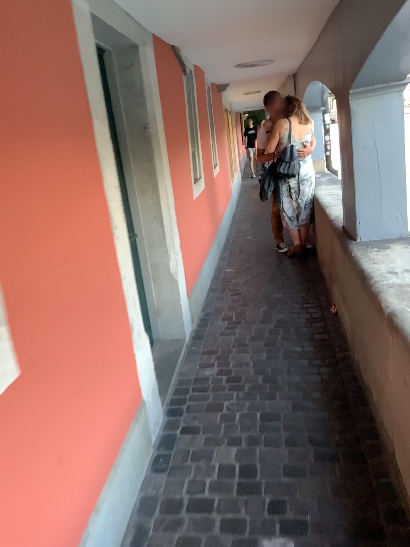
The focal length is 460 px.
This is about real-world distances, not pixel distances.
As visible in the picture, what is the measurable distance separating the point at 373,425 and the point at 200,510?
0.86 metres

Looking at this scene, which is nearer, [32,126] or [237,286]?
[32,126]

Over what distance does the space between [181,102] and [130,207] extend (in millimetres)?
1185

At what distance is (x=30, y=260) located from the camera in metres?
1.20

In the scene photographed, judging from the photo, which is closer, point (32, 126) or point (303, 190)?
point (32, 126)

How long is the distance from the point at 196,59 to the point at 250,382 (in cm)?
284

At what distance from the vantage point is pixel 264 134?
4.72 metres

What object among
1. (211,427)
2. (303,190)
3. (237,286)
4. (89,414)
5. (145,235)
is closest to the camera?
(89,414)

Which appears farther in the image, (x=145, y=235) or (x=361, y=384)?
(x=145, y=235)

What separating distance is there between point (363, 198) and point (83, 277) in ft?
6.08

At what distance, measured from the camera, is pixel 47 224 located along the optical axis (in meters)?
1.30

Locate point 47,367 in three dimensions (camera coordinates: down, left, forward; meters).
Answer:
(0.28, 0.43, 1.26)

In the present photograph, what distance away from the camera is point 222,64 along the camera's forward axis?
4.39 meters

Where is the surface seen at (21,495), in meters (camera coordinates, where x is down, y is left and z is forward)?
(0.55, 0.44, 1.10)

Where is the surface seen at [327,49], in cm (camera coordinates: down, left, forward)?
(-158, -89, 330)

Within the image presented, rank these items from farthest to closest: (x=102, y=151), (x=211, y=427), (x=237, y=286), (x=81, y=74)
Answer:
(x=237, y=286)
(x=211, y=427)
(x=102, y=151)
(x=81, y=74)

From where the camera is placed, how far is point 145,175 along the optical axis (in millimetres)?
2865

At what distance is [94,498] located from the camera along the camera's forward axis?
1459 millimetres

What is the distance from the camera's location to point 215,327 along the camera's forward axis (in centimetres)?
335

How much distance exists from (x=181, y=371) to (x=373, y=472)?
125 centimetres

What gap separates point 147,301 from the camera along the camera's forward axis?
3.05 meters

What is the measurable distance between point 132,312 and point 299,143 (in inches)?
134

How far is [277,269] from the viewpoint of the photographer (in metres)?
4.46
